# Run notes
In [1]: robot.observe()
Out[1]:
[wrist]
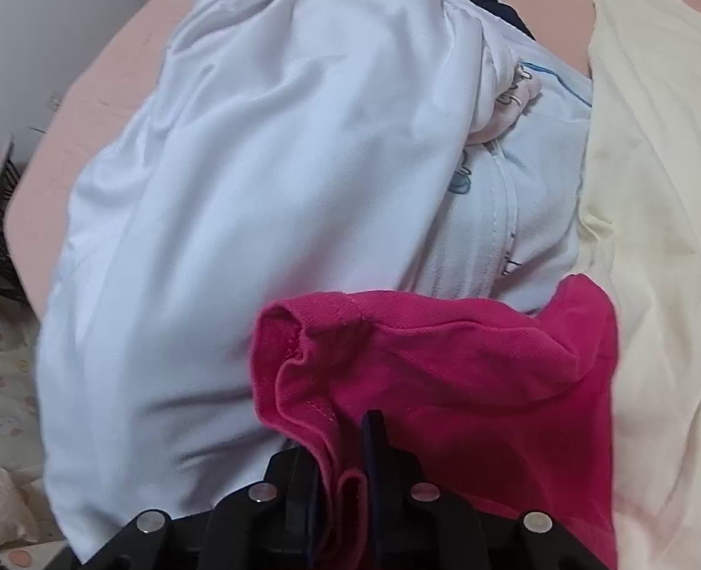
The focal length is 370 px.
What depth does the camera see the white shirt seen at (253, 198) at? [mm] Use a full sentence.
The white shirt seen at (253, 198) is at a depth of 99 millimetres.
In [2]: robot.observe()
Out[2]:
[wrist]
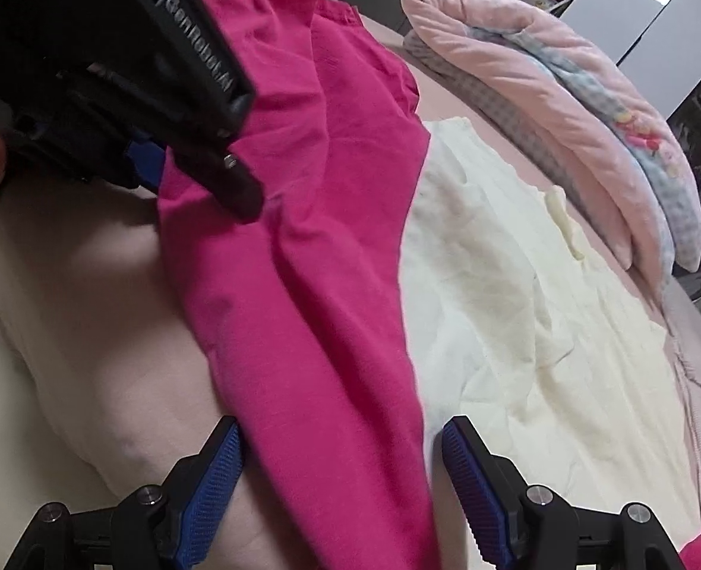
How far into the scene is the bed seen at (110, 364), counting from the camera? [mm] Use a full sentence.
From the lens, the bed seen at (110, 364) is about 107 millimetres away.
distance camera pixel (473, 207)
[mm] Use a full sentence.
From the viewpoint of this photo, pixel (473, 207) is 197 millimetres away.
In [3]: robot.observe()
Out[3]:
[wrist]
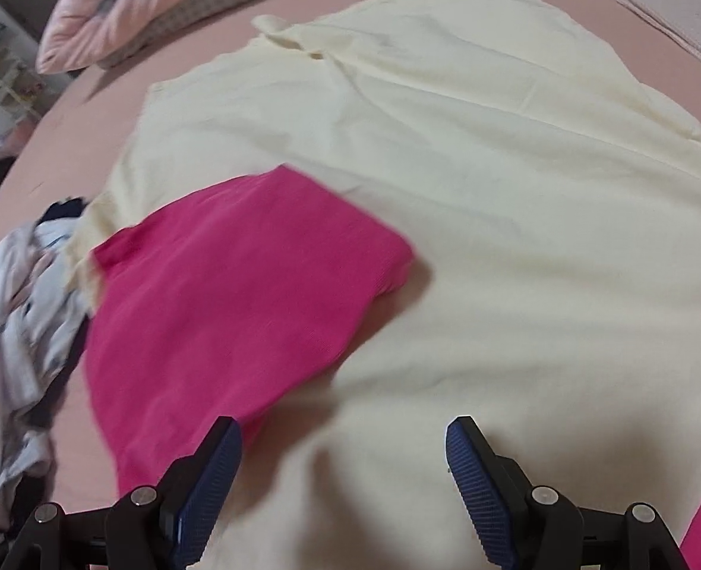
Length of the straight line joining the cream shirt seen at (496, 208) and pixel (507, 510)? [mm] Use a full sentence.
The cream shirt seen at (496, 208) and pixel (507, 510) sit about 145 millimetres from each other.
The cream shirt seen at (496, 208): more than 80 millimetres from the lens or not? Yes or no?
yes
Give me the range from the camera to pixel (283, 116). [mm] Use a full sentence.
The distance from the camera to pixel (283, 116) is 269 millimetres.
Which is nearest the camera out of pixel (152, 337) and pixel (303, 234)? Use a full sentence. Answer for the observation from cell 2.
The nearer to the camera, of pixel (152, 337) and pixel (303, 234), is pixel (152, 337).
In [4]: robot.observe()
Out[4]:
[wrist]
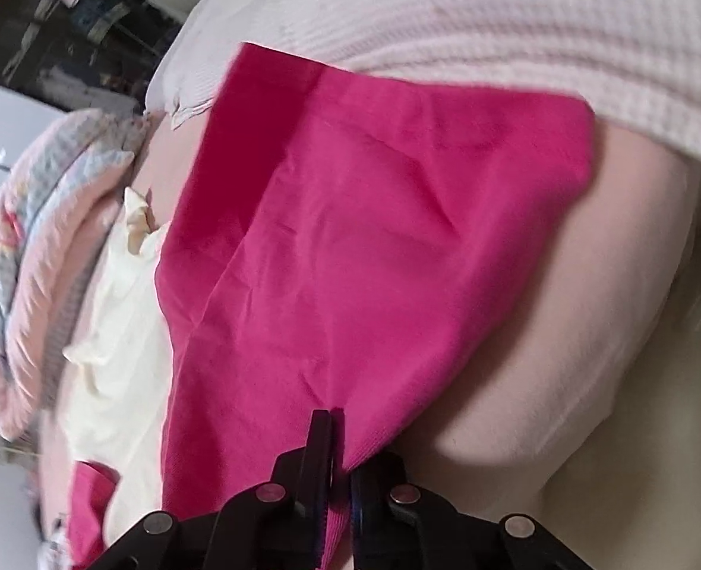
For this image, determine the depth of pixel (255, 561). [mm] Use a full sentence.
The distance between the lens and pixel (255, 561) is 49 millimetres.
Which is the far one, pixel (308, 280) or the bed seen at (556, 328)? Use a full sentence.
Given pixel (308, 280) and the bed seen at (556, 328), the farther one from the lens is pixel (308, 280).
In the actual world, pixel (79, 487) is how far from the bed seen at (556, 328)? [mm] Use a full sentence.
Taking depth into account, pixel (79, 487) and the bed seen at (556, 328) are 424 millimetres apart.
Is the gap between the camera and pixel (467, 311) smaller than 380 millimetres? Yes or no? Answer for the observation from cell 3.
yes
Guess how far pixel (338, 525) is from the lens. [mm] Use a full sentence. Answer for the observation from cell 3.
The distance between the camera and pixel (338, 525) comes out to 126 millimetres.
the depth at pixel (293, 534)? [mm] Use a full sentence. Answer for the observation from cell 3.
Pixel (293, 534) is at a depth of 128 millimetres.
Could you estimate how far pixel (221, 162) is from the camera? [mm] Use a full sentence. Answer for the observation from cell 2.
The distance between the camera and pixel (221, 162) comes out to 97 millimetres.
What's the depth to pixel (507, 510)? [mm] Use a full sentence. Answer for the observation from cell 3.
Looking through the camera, pixel (507, 510) is about 61 millimetres away.
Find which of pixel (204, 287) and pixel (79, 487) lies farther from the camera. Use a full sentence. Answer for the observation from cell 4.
As for pixel (204, 287) and pixel (79, 487), the farther away is pixel (79, 487).
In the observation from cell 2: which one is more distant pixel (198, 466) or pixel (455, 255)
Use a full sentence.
Of pixel (198, 466) and pixel (455, 255), the more remote from the camera is pixel (455, 255).
